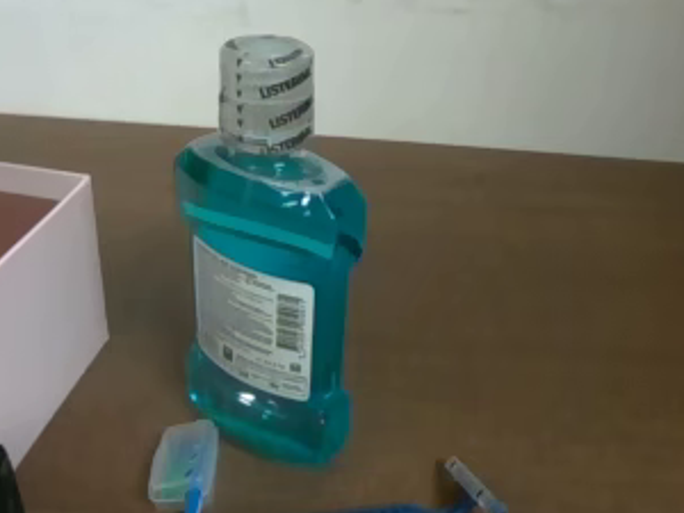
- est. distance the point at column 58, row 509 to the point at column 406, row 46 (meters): 0.424
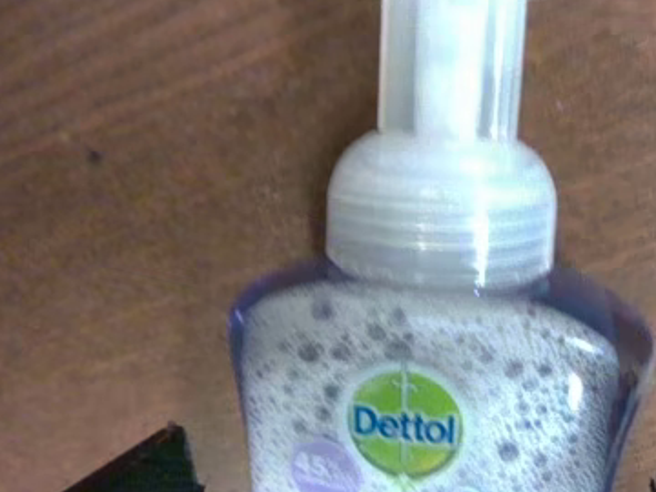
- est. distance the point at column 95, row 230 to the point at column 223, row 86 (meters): 0.054
